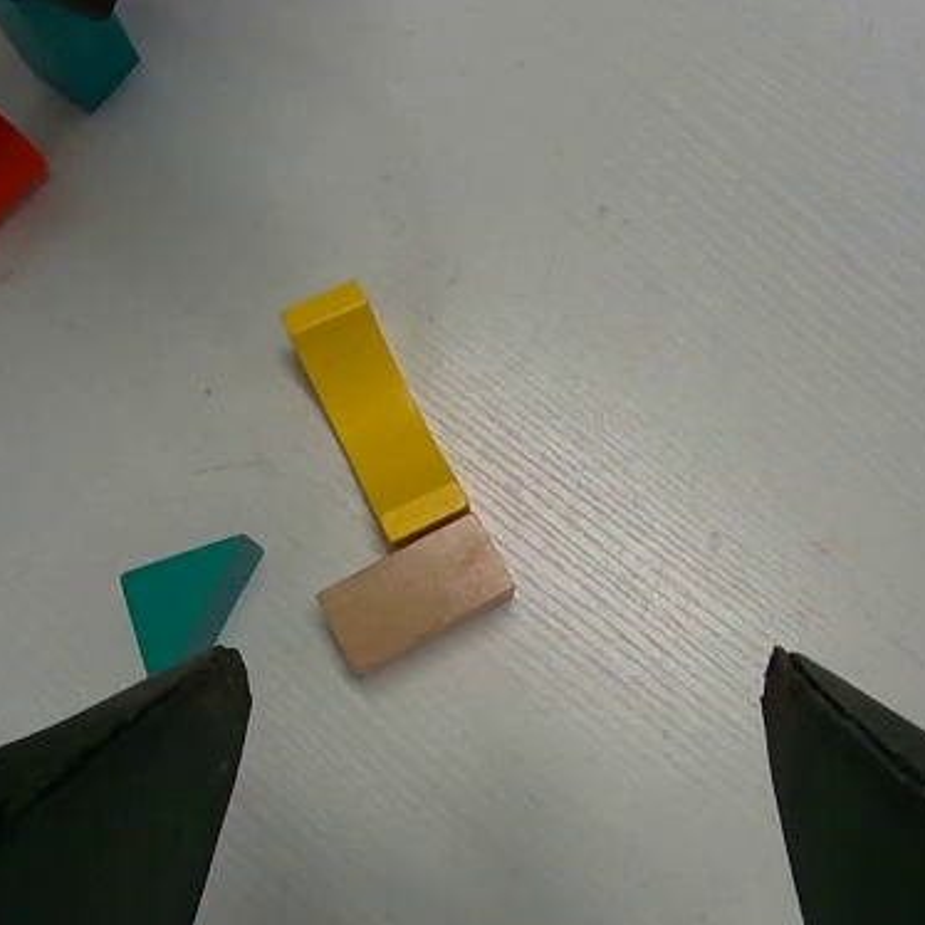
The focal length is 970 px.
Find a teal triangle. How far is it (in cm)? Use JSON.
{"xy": [186, 597], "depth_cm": 26.3}
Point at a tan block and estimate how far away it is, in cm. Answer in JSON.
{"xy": [414, 597], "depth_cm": 26.6}
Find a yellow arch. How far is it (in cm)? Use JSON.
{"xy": [377, 411], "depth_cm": 28.4}
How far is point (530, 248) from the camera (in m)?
0.309
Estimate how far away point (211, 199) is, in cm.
30.7
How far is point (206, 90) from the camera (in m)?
0.312
